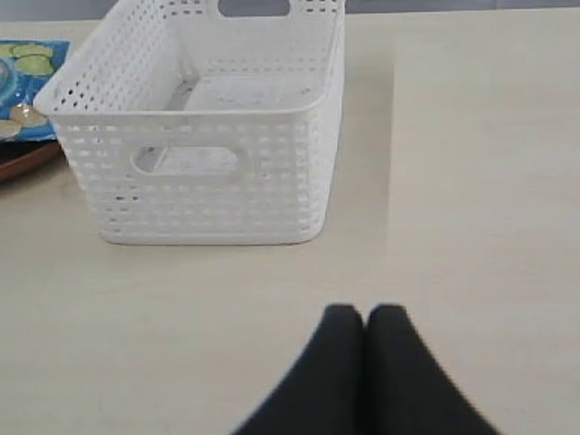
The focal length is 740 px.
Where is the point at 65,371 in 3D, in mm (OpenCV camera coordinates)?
(-103, 70, 358)

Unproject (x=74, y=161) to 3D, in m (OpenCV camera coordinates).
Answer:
(-0.108, -0.029, 0.381)

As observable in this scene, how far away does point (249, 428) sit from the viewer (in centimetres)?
8.1

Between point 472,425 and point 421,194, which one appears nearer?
point 472,425

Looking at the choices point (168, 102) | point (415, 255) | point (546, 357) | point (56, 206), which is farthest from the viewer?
point (168, 102)

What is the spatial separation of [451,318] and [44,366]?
193 mm

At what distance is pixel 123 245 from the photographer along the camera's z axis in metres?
0.426

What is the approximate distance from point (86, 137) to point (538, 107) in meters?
0.304

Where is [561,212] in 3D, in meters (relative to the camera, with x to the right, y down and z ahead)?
(0.154, -0.003, 0.410)

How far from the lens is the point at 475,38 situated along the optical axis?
1.950 feet

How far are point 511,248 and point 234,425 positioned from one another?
0.173m

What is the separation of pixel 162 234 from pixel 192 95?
16.8 centimetres

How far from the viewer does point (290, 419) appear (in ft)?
0.270

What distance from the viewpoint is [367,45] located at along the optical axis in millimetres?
601

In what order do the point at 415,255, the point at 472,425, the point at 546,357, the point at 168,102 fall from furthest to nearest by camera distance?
1. the point at 168,102
2. the point at 415,255
3. the point at 546,357
4. the point at 472,425

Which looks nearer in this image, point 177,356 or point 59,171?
point 177,356

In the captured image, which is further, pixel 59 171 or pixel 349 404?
pixel 59 171

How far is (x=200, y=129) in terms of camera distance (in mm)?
356

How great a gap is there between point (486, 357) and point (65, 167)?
30.0cm

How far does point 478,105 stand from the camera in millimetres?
508

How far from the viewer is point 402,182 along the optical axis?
44.6 centimetres

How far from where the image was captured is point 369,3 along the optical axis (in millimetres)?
979

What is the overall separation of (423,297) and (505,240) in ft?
0.208
